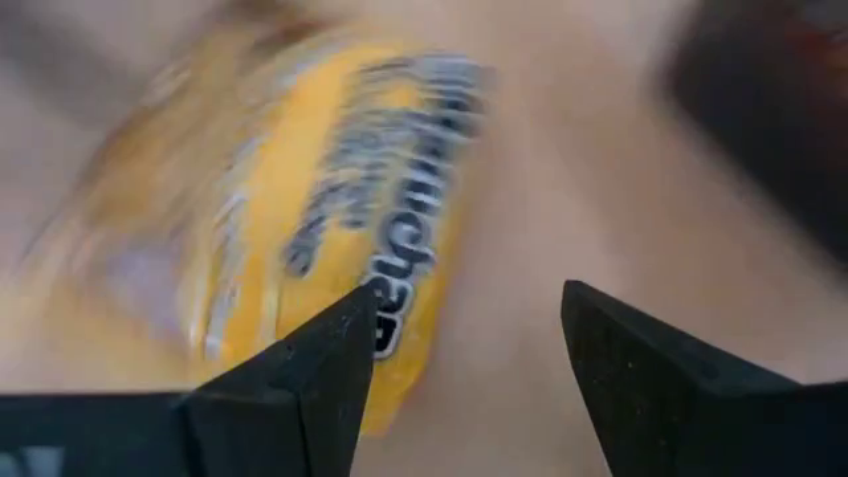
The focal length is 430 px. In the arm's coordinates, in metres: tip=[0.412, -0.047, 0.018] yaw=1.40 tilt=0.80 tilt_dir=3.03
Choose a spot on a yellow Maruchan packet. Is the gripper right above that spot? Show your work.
Yellow Maruchan packet: at (278, 176)
Spot straight below the gripper: (462, 334)
Error right in the picture ≈ -0.055 m
Error up in the picture ≈ 0.044 m
Picture right, in the arm's axes = (cos(yaw), sin(yaw)) = (cos(1.40), sin(1.40)) = (0.170, 0.985)
Picture up, in the arm's axes = (-sin(yaw), cos(yaw)) = (-0.985, 0.170)
Move = error right × picture right + error up × picture up = -0.055 × (0.170, 0.985) + 0.044 × (-0.985, 0.170) = (-0.053, -0.047) m
Target = tip + move = (0.412, -0.047) + (-0.053, -0.047) = (0.359, -0.094) m
Length of the move = √((-0.053)² + (-0.047)²) = 0.071 m
Lined up (within 0.02 m)? 0.071 ≥ 0.02, so no
